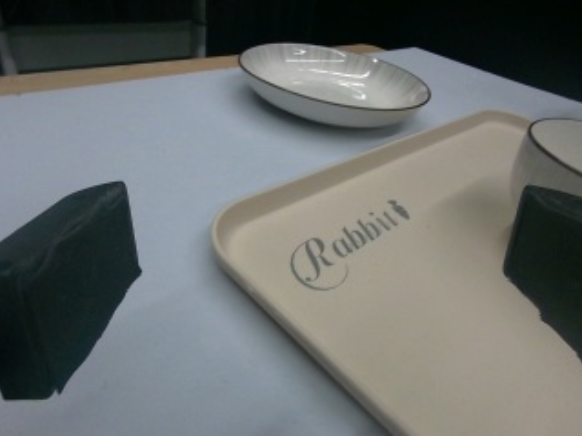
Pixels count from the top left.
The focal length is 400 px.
The z-distance from the camera to point (80, 220) is 7 cm.
The camera depth at point (495, 104) is 49 cm.
Point (39, 184) sits 22 cm from the camera.
Going straight from point (20, 191) to point (342, 286) covers 17 cm.
Point (342, 286) lies at roughly 19 cm from the camera.
Seen from the camera, point (20, 191) lies at a depth of 21 cm.
From the lens, point (404, 317) is about 18 cm away.
